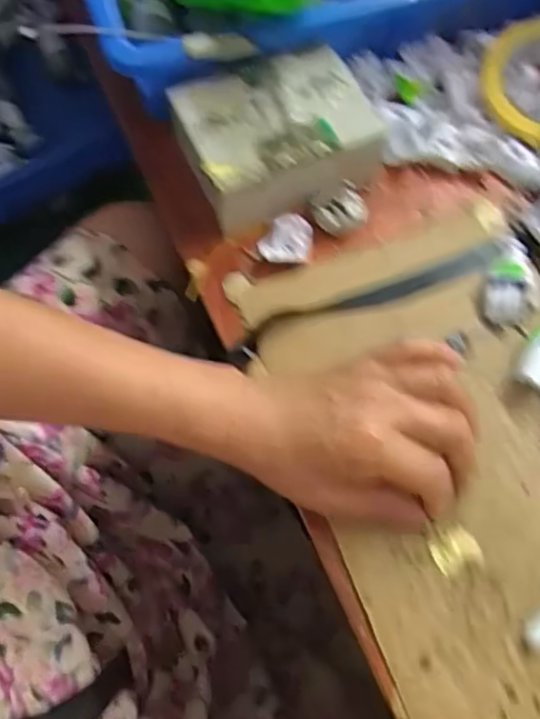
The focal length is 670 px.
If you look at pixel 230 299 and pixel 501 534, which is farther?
pixel 230 299

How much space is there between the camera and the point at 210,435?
14.27 inches

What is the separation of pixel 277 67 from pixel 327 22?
0.144ft

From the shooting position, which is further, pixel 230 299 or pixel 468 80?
pixel 468 80

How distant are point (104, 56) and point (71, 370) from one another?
0.734 ft

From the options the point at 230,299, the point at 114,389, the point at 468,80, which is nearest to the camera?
the point at 114,389

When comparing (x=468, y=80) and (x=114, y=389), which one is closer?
(x=114, y=389)

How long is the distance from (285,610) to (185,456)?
0.700ft

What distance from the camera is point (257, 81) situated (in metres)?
0.444

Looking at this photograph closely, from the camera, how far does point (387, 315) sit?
0.426 m

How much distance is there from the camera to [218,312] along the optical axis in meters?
0.436

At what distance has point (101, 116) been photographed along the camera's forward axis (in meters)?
0.732

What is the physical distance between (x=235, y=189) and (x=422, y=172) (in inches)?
5.71

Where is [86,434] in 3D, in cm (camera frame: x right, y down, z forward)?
(-14.2, 5.4, 52.5)

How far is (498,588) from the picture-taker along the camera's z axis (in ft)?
1.210

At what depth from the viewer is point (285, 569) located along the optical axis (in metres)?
0.719

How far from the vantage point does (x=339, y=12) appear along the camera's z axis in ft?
1.409

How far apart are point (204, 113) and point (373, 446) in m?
0.244

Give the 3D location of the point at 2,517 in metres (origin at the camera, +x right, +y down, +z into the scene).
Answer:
(-0.185, 0.106, 0.476)

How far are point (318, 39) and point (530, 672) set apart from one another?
1.329 feet

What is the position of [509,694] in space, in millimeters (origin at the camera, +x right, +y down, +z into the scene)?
(119, 165, 351)

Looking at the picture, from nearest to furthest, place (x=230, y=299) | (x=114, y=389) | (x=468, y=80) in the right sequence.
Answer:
1. (x=114, y=389)
2. (x=230, y=299)
3. (x=468, y=80)

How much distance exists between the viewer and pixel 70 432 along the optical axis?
1.684ft
